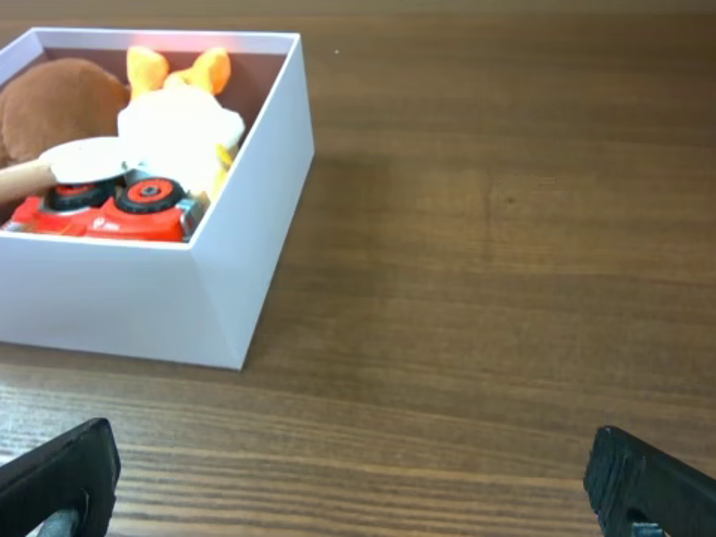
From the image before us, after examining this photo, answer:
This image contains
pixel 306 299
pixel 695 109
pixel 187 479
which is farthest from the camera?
pixel 695 109

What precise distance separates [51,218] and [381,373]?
0.188 meters

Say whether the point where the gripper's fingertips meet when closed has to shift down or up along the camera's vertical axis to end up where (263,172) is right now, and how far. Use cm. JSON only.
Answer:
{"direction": "up", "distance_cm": 8.6}

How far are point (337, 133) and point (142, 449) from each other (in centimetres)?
27.2

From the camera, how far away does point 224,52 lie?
321 millimetres

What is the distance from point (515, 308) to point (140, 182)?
0.217 meters

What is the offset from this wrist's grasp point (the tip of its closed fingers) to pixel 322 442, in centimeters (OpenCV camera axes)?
(-1.7, 4.8, 13.4)

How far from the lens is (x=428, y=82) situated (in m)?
0.447

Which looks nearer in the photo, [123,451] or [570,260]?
[123,451]

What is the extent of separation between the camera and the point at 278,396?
0.245 meters

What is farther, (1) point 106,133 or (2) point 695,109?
(2) point 695,109

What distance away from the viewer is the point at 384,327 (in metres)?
0.270

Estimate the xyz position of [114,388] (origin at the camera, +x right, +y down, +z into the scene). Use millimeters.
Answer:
(-127, 62, 251)

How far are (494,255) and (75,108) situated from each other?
27.0 cm

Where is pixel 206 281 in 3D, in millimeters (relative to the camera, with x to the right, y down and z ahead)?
(-64, 5, 206)

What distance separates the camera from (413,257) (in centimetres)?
30.4

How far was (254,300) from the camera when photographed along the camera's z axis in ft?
0.878

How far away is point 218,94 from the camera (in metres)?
0.351

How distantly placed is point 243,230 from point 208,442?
10.3 cm

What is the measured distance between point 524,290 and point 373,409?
115mm

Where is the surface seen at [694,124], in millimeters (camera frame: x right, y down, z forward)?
(274, -117, 388)

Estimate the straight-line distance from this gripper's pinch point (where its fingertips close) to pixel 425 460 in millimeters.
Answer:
140

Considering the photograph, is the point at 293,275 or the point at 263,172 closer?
the point at 263,172

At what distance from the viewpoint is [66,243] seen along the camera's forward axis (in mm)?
197

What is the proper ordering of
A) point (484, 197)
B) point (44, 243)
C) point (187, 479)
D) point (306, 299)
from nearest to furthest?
1. point (44, 243)
2. point (187, 479)
3. point (306, 299)
4. point (484, 197)

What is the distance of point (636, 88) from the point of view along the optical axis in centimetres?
42.8

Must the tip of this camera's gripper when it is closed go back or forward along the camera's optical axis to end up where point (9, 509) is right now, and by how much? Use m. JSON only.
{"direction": "back", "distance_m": 0.029}
